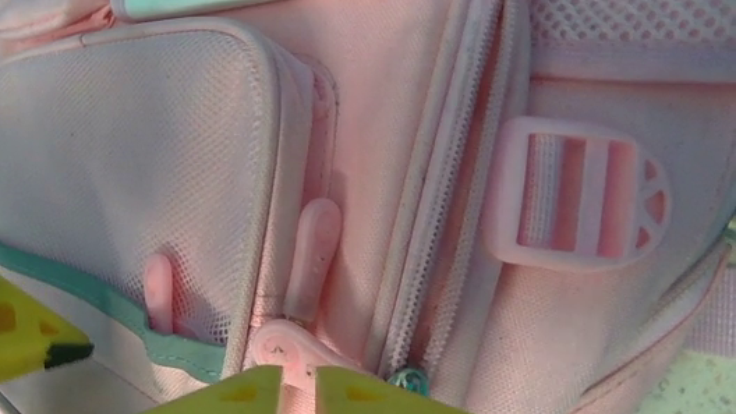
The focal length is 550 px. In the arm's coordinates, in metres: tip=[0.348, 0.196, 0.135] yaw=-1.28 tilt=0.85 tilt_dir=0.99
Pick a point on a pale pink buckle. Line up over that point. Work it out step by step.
Pale pink buckle: pixel (570, 229)
Going straight down, the gripper lands at: (401, 362)
Offset right in the picture ≈ 0.036 m
Offset up in the picture ≈ 0.029 m
Picture right, in the arm's axes = (cos(yaw), sin(yaw)) = (cos(-1.28), sin(-1.28)) = (0.287, -0.958)
Picture up, in the arm's axes = (-sin(yaw), cos(yaw)) = (0.958, 0.287)
Move = offset right * picture right + offset up * picture up = 0.036 * (0.287, -0.958) + 0.029 * (0.958, 0.287) = (0.038, -0.026) m
New position = tip + move = (0.348, 0.196) + (0.038, -0.026) = (0.386, 0.170) m
Distance to move = sqrt(0.038^2 + (-0.026)^2) = 0.046 m
Lined up before the move (within 0.02 m)? 0.046 >= 0.02, so no
